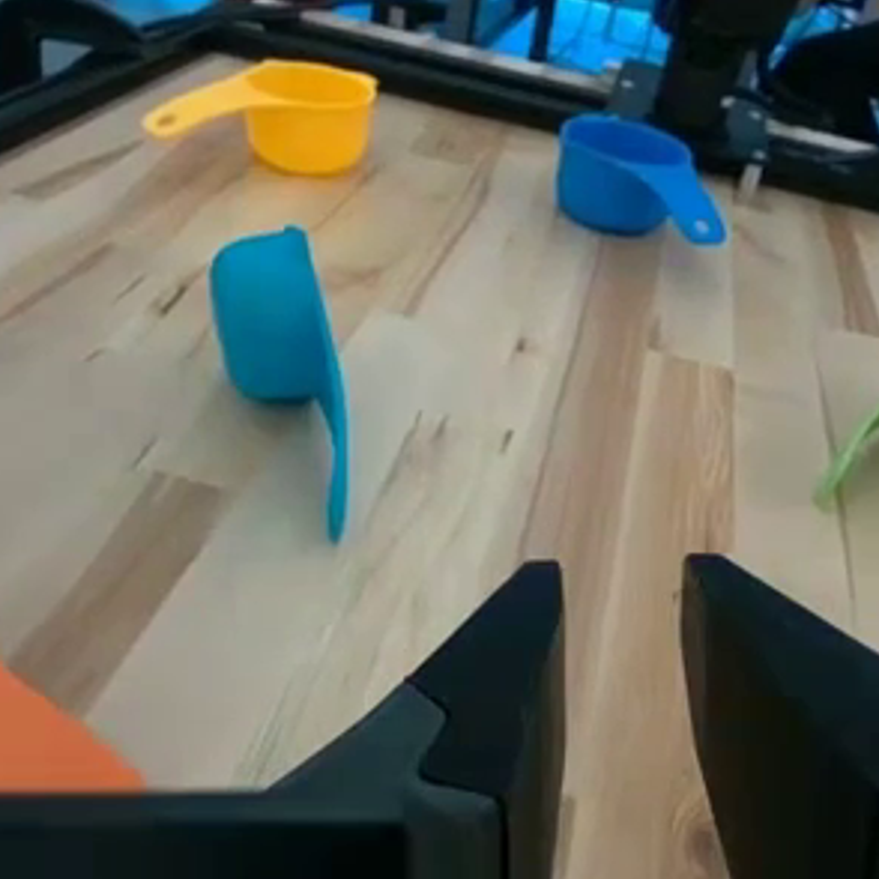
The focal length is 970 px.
(1) Determine the physical width of the blue measuring cup at (626,165). Reply in plain English.
Solution: About 3.4 in across.
